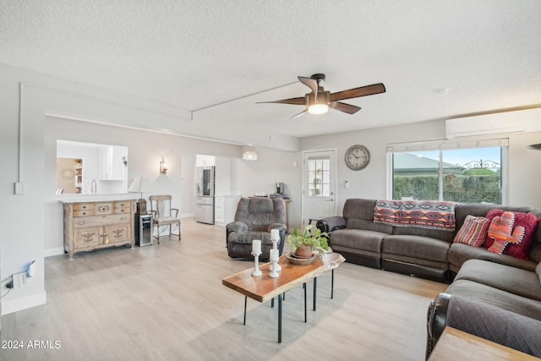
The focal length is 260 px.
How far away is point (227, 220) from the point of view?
736cm

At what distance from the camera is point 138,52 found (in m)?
2.27

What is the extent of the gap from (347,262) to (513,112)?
3203 millimetres

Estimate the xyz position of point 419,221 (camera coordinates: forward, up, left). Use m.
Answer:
(4.10, -0.64, -2.34)

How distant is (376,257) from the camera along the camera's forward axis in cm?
392

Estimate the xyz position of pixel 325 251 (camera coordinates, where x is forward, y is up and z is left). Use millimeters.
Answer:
(2789, -758, -582)

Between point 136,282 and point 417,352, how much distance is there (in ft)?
10.4

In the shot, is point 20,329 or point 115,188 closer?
point 20,329

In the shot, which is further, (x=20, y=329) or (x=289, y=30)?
(x=20, y=329)

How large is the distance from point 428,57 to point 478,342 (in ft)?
7.18

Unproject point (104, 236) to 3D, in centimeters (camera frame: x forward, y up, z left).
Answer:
(475, -101, 302)

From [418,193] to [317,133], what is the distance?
234 centimetres

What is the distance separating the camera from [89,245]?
180 inches

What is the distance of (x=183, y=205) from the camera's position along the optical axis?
29.9 feet

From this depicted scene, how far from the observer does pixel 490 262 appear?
281 cm

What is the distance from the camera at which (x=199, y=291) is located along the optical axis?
3090 millimetres

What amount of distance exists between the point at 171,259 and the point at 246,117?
2.71 metres

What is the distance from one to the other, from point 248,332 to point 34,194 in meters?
2.57

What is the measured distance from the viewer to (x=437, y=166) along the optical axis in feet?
15.5

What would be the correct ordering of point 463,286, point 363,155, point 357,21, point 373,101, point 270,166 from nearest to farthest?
point 357,21 → point 463,286 → point 373,101 → point 363,155 → point 270,166

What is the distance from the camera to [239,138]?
15.9ft

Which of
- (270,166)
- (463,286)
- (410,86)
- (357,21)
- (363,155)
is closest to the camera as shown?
(357,21)
